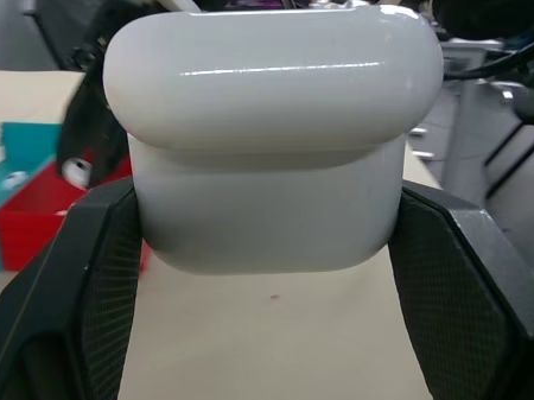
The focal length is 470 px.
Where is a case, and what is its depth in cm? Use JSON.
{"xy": [268, 131], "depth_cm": 7.3}
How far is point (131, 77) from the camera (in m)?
0.074
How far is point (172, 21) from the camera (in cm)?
7.7
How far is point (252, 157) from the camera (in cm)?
8.0
